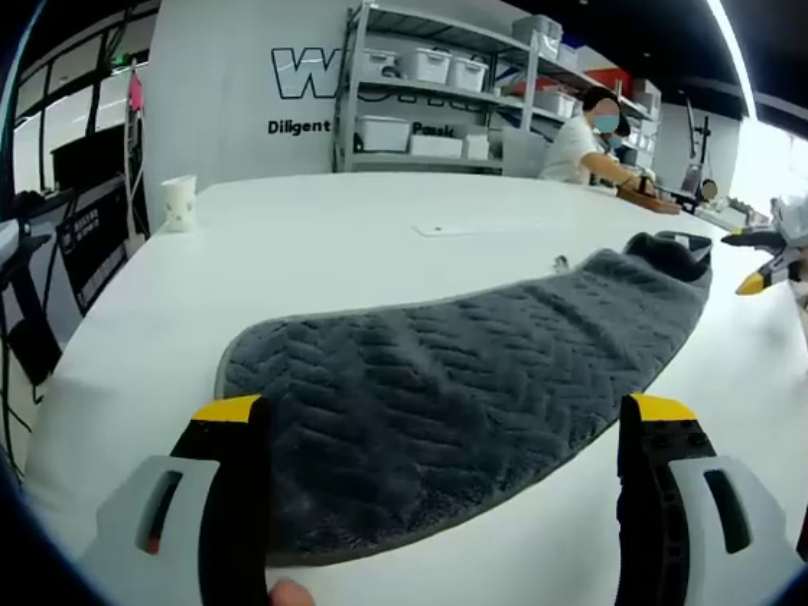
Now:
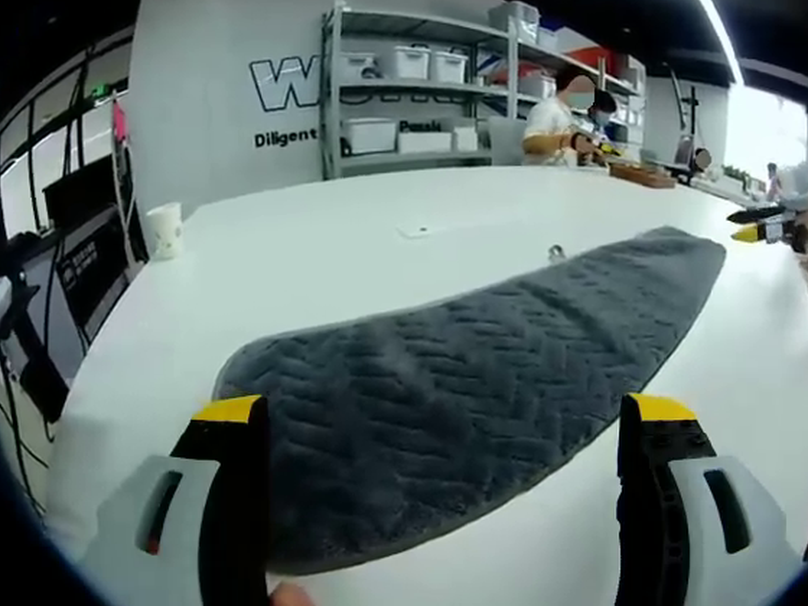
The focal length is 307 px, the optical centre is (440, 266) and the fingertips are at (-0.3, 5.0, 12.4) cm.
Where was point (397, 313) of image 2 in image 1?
[408, 307]
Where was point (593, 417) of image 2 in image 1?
[599, 416]
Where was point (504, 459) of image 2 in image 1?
[518, 451]
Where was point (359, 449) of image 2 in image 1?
[376, 436]
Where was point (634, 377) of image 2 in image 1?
[635, 382]
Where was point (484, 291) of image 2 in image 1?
[493, 292]
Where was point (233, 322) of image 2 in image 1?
[240, 300]
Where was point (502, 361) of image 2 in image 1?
[513, 359]
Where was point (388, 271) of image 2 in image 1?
[401, 266]
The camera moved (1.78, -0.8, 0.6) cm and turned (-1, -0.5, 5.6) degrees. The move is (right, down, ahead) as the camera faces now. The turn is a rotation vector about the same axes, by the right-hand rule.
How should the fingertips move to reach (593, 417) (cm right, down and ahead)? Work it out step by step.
Same point in image 1: (599, 416)
Lens distortion: too large to triangulate
Depth by eye ≈ 15.2 cm
Right of the camera ≈ 9.2 cm
Down from the camera ≈ 9.1 cm
Offset = (right, down, depth) − fingertips = (9.2, 9.1, 15.2) − (-0.3, 5.0, 12.4) = (9.5, 4.1, 2.8) cm
Between the fingers? no
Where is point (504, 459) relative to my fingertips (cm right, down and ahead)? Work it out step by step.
Same point in image 1: (518, 451)
Lens distortion: too large to triangulate
Depth by eye ≈ 13.2 cm
Right of the camera ≈ 3.3 cm
Down from the camera ≈ 9.9 cm
Offset = (right, down, depth) − fingertips = (3.3, 9.9, 13.2) − (-0.3, 5.0, 12.4) = (3.6, 4.9, 0.8) cm
Between the fingers? no
